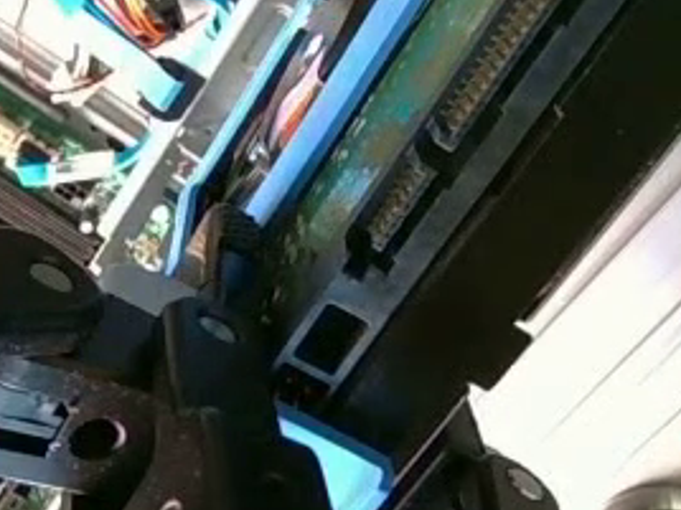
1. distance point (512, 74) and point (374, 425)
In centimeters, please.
4.7 cm.
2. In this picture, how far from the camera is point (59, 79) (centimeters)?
42.3 cm.
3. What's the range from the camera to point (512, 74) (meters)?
0.118 m.
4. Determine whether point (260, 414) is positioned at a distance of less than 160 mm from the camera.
Yes.
